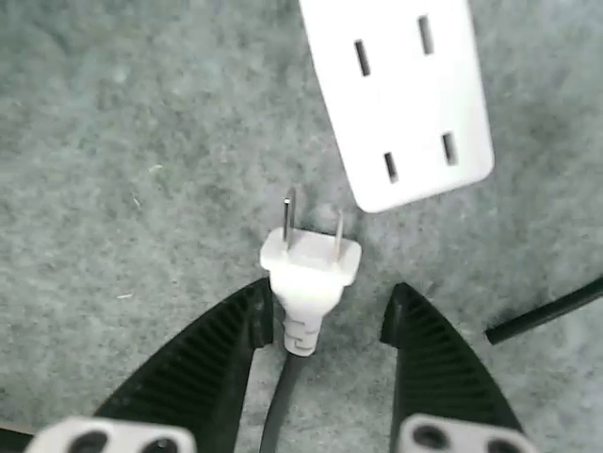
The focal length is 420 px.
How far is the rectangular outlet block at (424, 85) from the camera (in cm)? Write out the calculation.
True size ≈ 3.0 cm
Endpoints: (327, 108), (480, 73)
Apparent size = √((480 − 327)² + (108 − 73)²) = 157 px
Depth = focal length × true size ÷ apparent size = 420 × 3.0 ÷ 157 = 8.0 cm
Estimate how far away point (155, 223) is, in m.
0.113
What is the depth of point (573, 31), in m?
0.096
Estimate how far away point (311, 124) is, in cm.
10.3
